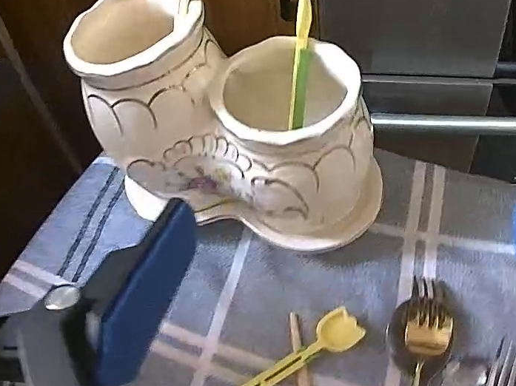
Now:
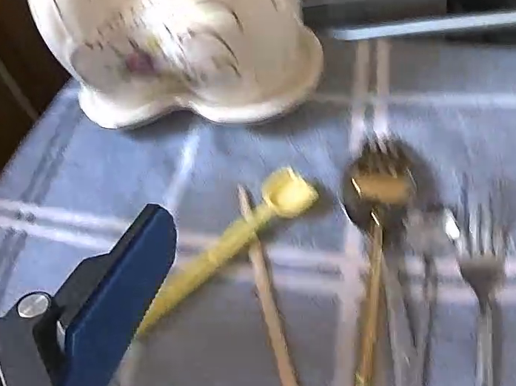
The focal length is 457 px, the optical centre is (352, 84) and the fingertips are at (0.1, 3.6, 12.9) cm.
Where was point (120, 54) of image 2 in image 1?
[183, 176]
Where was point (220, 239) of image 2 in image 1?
[270, 365]
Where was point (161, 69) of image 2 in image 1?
[223, 193]
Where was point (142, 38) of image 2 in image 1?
[210, 167]
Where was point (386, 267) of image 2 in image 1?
out of view
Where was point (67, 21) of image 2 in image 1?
[128, 137]
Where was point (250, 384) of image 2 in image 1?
out of view
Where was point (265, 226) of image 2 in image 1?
[314, 358]
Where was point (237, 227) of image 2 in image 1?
[288, 357]
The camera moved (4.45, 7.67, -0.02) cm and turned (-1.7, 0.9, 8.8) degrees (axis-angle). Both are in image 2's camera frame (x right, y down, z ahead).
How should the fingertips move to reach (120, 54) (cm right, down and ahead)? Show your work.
Match in image 1: (183, 176)
Lens distortion: too large to triangulate
Depth ≈ 24.4 cm
Right of the camera ≈ -13.7 cm
Down from the camera ≈ -1.8 cm
From the fingertips = (right, down, depth) - fingertips = (-13.7, -1.8, 24.4) - (0.1, 3.6, 12.9) = (-13.8, -5.4, 11.5) cm
Between the fingers? no
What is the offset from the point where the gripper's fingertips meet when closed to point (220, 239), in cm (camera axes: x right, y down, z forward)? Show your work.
Match in image 1: (270, 365)
Lens distortion: too large to triangulate
Depth ≈ 23.6 cm
Right of the camera ≈ -7.4 cm
Down from the camera ≈ 8.7 cm
From the fingertips = (right, down, depth) - fingertips = (-7.4, 8.7, 23.6) - (0.1, 3.6, 12.9) = (-7.5, 5.1, 10.7) cm
Between the fingers? no
